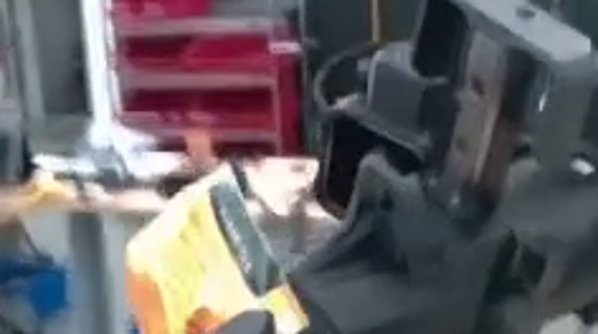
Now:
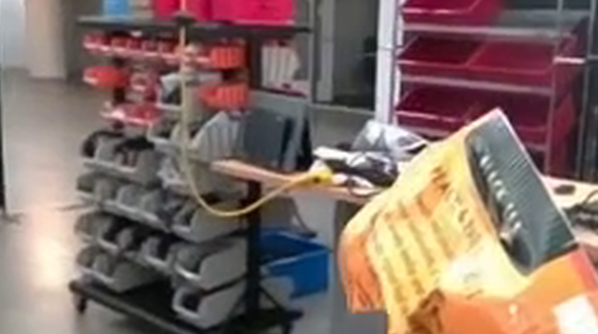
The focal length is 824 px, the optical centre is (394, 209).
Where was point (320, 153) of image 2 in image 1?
[42, 163]
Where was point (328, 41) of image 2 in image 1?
[29, 49]
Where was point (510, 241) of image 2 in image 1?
moved
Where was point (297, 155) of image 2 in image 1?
[19, 171]
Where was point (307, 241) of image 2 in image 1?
[41, 260]
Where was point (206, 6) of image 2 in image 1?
out of view
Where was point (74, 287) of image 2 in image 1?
out of view
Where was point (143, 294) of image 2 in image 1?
out of view
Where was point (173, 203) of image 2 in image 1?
out of view
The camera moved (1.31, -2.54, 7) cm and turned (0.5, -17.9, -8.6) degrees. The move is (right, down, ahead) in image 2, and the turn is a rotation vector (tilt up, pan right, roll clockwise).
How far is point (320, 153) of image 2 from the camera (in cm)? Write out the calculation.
Same point in image 1: (42, 163)
Lens distortion: small
With the camera's turn undone = (42, 163) rotated by (-0.5, 17.9, 8.6) degrees = (327, 144)
Parallax in y = 144 - 153 = -9 px, too small to triangulate
Estimated depth ≈ 291.8 cm
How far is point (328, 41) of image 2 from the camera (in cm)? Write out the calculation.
Same point in image 1: (29, 49)
Lens distortion: small
With the camera's turn undone = (29, 49) rotated by (-0.5, 17.9, 8.6) degrees = (332, 38)
Parallax in x = 332 - 328 = 4 px, too small to triangulate
Estimated depth ≈ 583.3 cm
